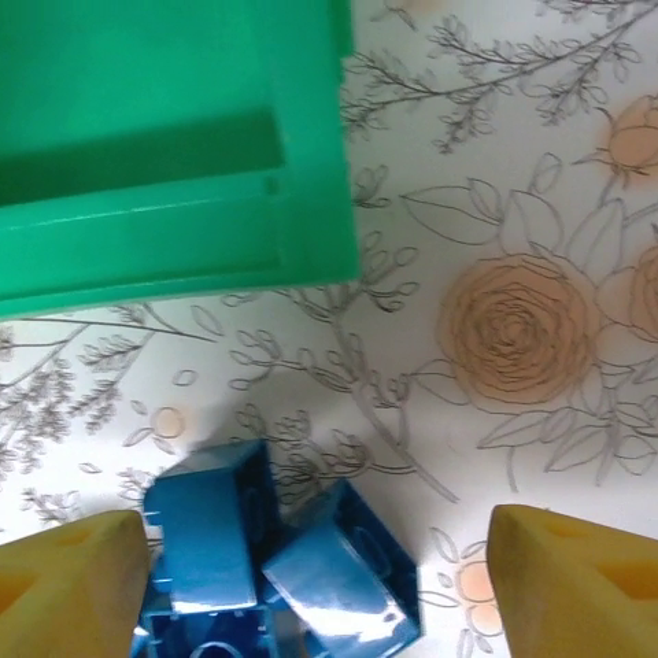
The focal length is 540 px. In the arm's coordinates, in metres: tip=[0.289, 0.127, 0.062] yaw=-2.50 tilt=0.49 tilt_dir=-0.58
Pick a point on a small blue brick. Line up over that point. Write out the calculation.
Small blue brick: at (342, 572)
Going straight down, the gripper lands at: (347, 470)
Offset right in the picture ≈ 0.001 m
Offset up in the picture ≈ -0.015 m
Picture right, in the arm's axes = (cos(yaw), sin(yaw)) = (cos(-2.50), sin(-2.50)) = (-0.801, -0.598)
Picture up, in the arm's axes = (-sin(yaw), cos(yaw)) = (0.598, -0.801)
Move = offset right · picture right + offset up · picture up = 0.001 · (-0.801, -0.598) + (-0.015) · (0.598, -0.801) = (-0.010, 0.011) m
Goal = tip + move = (0.289, 0.127) + (-0.010, 0.011) = (0.279, 0.138) m
Length of the move = √((-0.010)² + 0.011²) = 0.015 m
Lined up before the move (within 0.02 m)? 0.015 < 0.02, so yes
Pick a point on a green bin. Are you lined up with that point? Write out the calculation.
Green bin: at (74, 151)
Going straight down, the gripper lands at: (347, 470)
Offset right in the picture ≈ -0.076 m
Offset up in the picture ≈ 0.088 m
Picture right, in the arm's axes = (cos(yaw), sin(yaw)) = (cos(-2.50), sin(-2.50)) = (-0.801, -0.598)
Picture up, in the arm's axes = (-sin(yaw), cos(yaw)) = (0.598, -0.801)
Move = offset right · picture right + offset up · picture up = -0.076 · (-0.801, -0.598) + 0.088 · (0.598, -0.801) = (0.113, -0.025) m
Goal = tip + move = (0.289, 0.127) + (0.113, -0.025) = (0.402, 0.102) m
Length of the move = √(0.113² + (-0.025)²) = 0.116 m
Lined up (within 0.02 m)? 0.116 ≥ 0.02, so no
